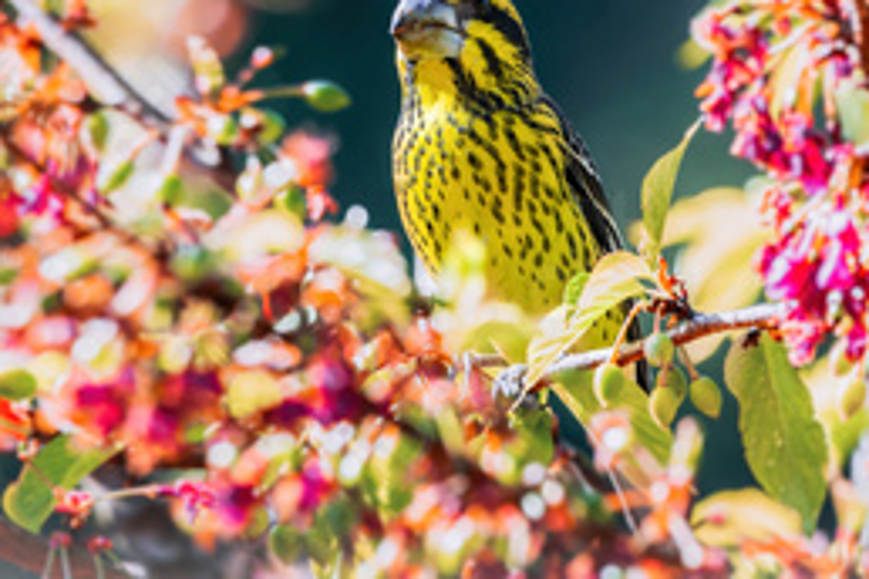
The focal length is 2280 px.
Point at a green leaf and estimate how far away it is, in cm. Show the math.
Pixel: (779, 425)
Edge pixels: (752, 345), (813, 523)
Size in the image = sqrt((813 - 752)**2 + (523 - 345)**2) = 188 px
Real size ~ 6.1 cm
Distance = focal length * real size / size in the image = 2280 * 6.1 / 188 = 74.0 cm
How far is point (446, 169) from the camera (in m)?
1.04
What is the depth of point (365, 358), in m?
0.70
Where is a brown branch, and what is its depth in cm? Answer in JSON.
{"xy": [779, 318], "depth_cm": 66.6}
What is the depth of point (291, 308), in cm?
73.8
